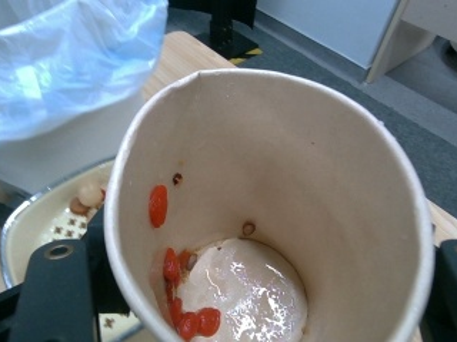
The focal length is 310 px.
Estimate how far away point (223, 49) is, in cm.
166.0
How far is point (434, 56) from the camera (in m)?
1.670
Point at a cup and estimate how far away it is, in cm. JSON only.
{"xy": [290, 163], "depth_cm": 12.0}
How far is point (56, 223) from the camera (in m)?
0.262
